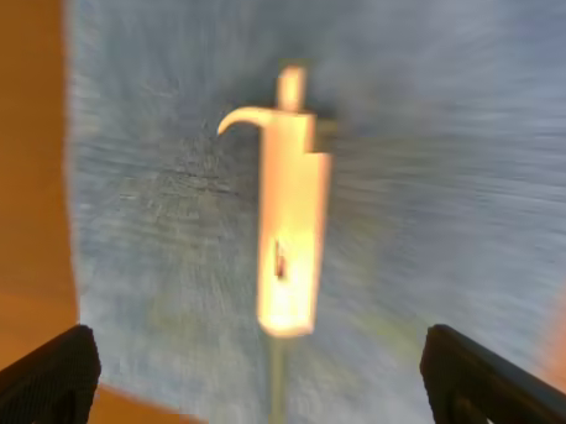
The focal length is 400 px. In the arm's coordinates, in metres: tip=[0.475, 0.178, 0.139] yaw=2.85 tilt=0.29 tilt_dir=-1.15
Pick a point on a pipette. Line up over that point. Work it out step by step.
Pipette: at (289, 228)
Going straight down, the gripper lands at: (311, 213)
Error right in the picture: about -0.011 m
Error up in the picture: about -0.008 m
Picture right, in the arm's axes = (cos(yaw), sin(yaw)) = (cos(2.85), sin(2.85)) = (-0.958, 0.287)
Picture up, in the arm's axes = (-sin(yaw), cos(yaw)) = (-0.287, -0.958)
Move = error right * picture right + error up * picture up = -0.011 * (-0.958, 0.287) + (-0.008) * (-0.287, -0.958) = (0.013, 0.005) m
New position = tip + move = (0.475, 0.178) + (0.013, 0.005) = (0.488, 0.183) m
Distance to move = sqrt(0.013^2 + 0.005^2) = 0.014 m
Lined up already (within 0.02 m)? 0.014 < 0.02, so yes
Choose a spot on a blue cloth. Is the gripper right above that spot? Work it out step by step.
Blue cloth: at (456, 165)
Going straight down, the gripper lands at: (311, 213)
Error right in the picture: about 0.071 m
Error up in the picture: about 0.027 m
Picture right, in the arm's axes = (cos(yaw), sin(yaw)) = (cos(2.85), sin(2.85)) = (-0.958, 0.287)
Picture up, in the arm's axes = (-sin(yaw), cos(yaw)) = (-0.287, -0.958)
Move = error right * picture right + error up * picture up = 0.071 * (-0.958, 0.287) + 0.027 * (-0.287, -0.958) = (-0.076, -0.005) m
New position = tip + move = (0.475, 0.178) + (-0.076, -0.005) = (0.399, 0.173) m
Distance to move = sqrt((-0.076)^2 + (-0.005)^2) = 0.076 m
Lined up (within 0.02 m)? 0.076 >= 0.02, so no
